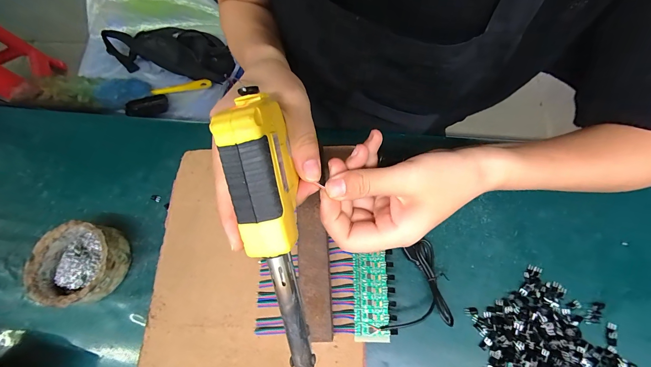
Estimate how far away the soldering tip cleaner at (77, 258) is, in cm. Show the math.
Opposite edges: (25, 263), (131, 263)
Actual size ≈ 11.4 cm
Size in the image = 131 − 25 = 106 px
Focal length ≈ 280 px
Depth = focal length × actual size / size in the image = 280 × 11.4 / 106 = 30.1 cm
